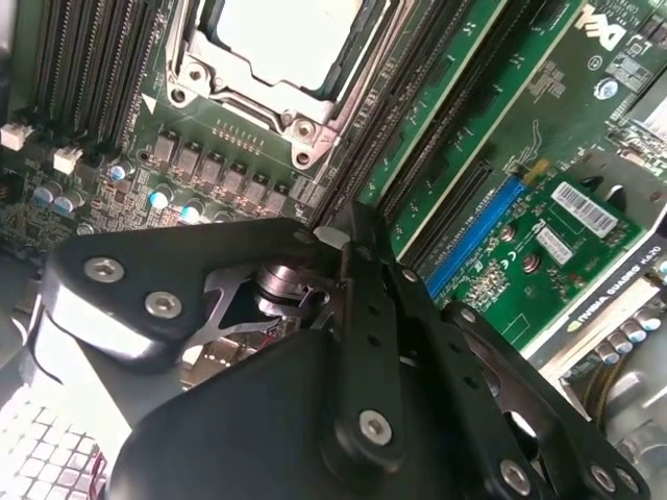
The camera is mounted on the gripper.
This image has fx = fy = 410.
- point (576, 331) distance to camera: 5.4 in
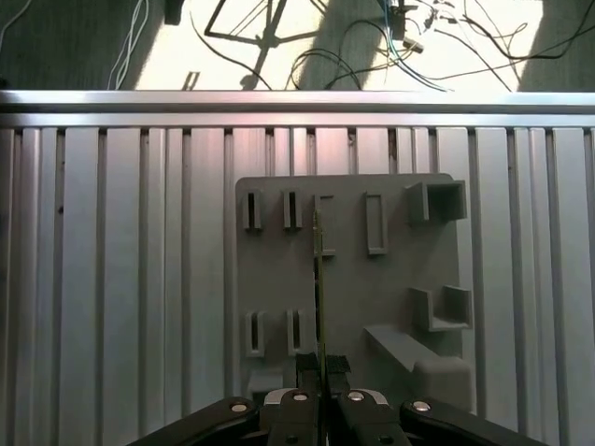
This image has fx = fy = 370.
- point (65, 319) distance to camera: 13.2 in
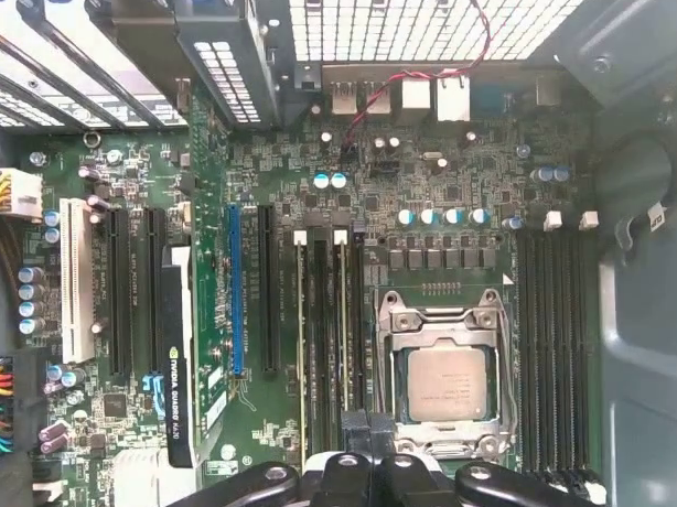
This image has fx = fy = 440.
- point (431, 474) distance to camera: 4.1 in
